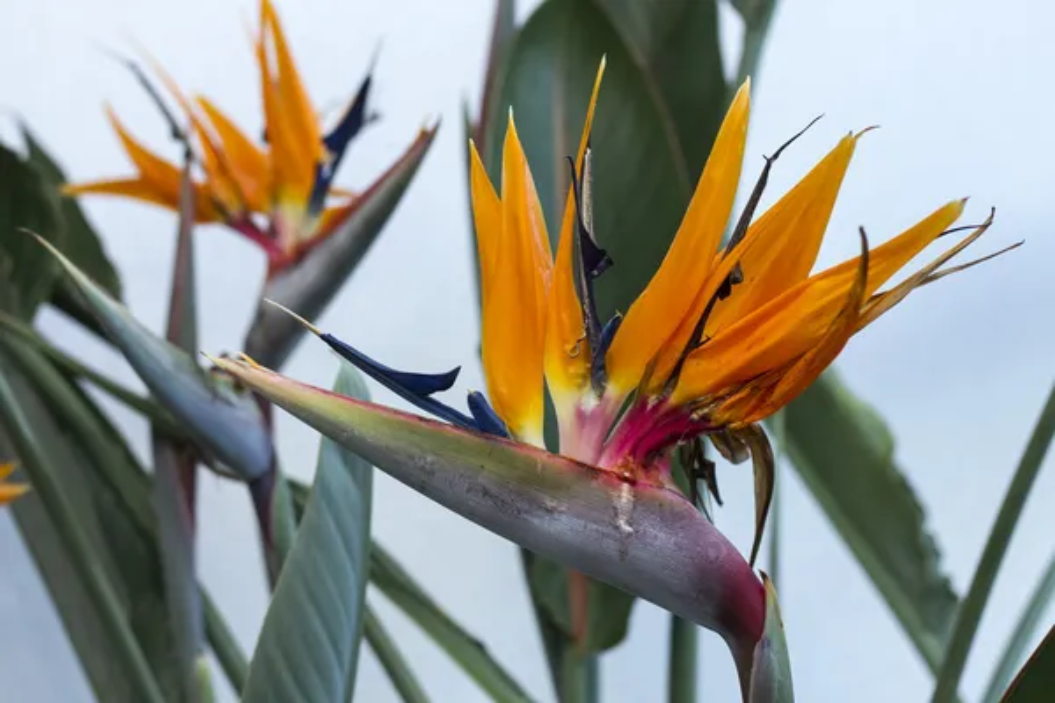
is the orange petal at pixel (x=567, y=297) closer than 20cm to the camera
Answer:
No.
